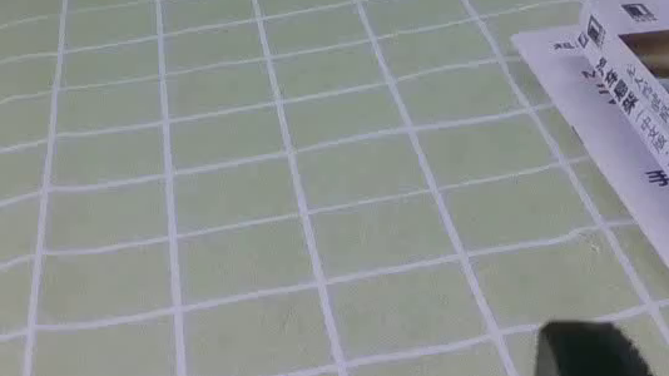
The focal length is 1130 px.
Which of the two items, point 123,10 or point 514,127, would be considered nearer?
point 514,127

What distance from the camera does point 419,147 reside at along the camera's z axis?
413 mm

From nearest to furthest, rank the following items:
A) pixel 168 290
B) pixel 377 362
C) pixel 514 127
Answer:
pixel 377 362 < pixel 168 290 < pixel 514 127

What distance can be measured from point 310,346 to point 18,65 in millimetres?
240

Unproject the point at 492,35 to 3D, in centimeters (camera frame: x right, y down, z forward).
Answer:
(6.6, -6.3, 47.0)

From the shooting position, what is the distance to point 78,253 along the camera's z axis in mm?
389

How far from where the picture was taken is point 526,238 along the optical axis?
364 millimetres

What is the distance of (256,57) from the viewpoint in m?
0.485

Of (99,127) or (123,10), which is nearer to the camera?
(99,127)

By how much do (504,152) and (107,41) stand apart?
0.206m

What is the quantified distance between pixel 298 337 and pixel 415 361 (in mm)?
37

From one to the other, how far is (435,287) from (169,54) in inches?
7.90

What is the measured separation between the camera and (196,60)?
1.609ft

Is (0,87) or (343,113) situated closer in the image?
(343,113)

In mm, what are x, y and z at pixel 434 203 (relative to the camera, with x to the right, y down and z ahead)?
(34, 5, 386)

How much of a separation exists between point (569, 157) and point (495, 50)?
0.264ft

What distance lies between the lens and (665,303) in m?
0.333

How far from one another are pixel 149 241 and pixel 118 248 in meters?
0.011

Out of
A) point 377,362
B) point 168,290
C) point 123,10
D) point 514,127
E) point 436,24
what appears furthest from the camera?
point 123,10

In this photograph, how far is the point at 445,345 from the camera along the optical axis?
33.2 cm

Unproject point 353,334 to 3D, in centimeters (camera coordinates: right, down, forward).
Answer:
(0.6, 4.3, 34.1)

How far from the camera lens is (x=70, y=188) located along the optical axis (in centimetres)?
42.3

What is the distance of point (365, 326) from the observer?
343mm
